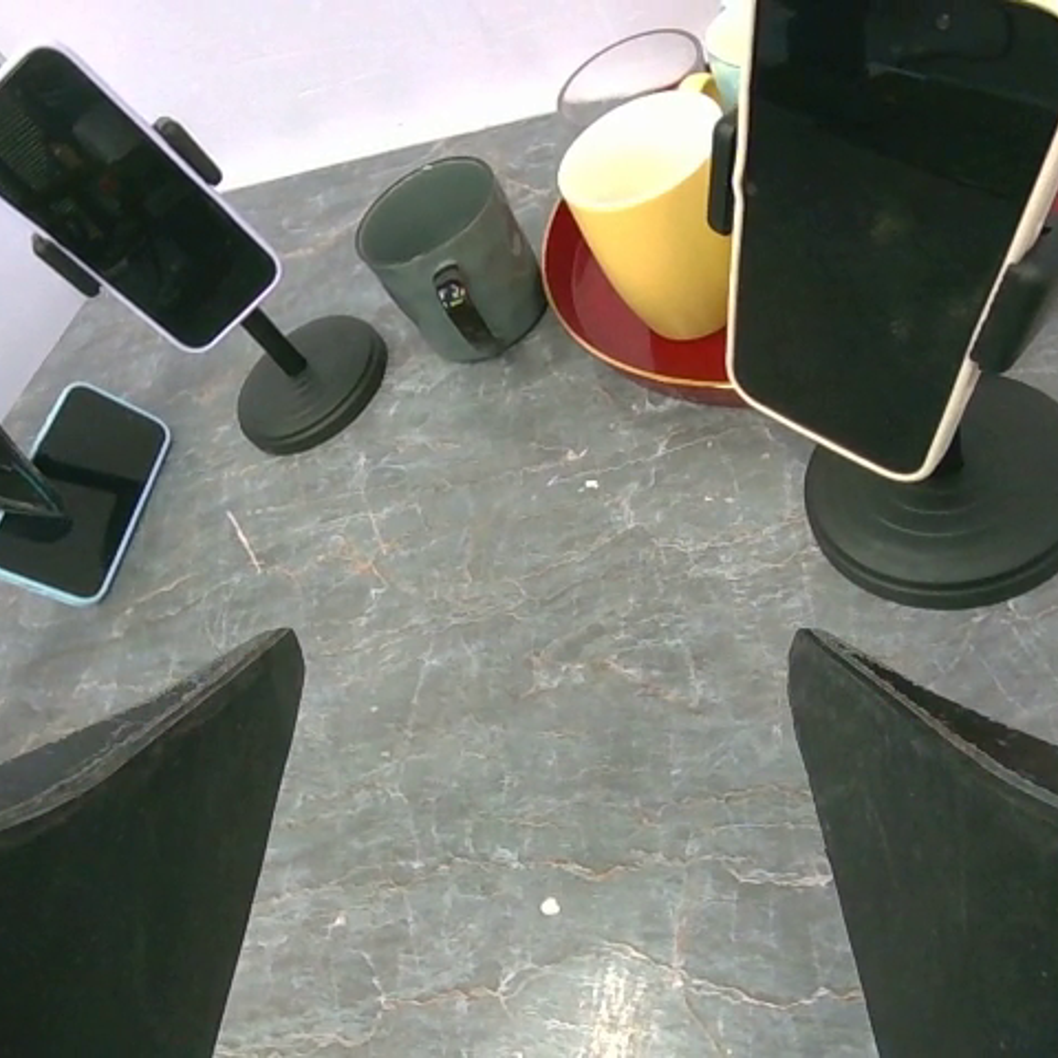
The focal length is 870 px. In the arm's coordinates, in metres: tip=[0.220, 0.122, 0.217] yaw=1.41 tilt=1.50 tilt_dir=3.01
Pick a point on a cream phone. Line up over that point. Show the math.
Cream phone: pixel (907, 126)
Where the gripper would land: (783, 906)
Offset right in the picture ≈ 0.086 m
Offset up in the picture ≈ 0.108 m
Picture right, in the arm's axes = (cos(yaw), sin(yaw)) = (cos(1.41), sin(1.41)) = (0.160, 0.987)
Picture up, in the arm's axes = (-sin(yaw), cos(yaw)) = (-0.987, 0.160)
Move = offset right * picture right + offset up * picture up = 0.086 * (0.160, 0.987) + 0.108 * (-0.987, 0.160) = (-0.093, 0.102) m
Target = tip + move = (0.220, 0.122) + (-0.093, 0.102) = (0.127, 0.224) m
Distance to move = sqrt((-0.093)^2 + 0.102^2) = 0.138 m
Lined up already (within 0.02 m)? 0.138 >= 0.02, so no
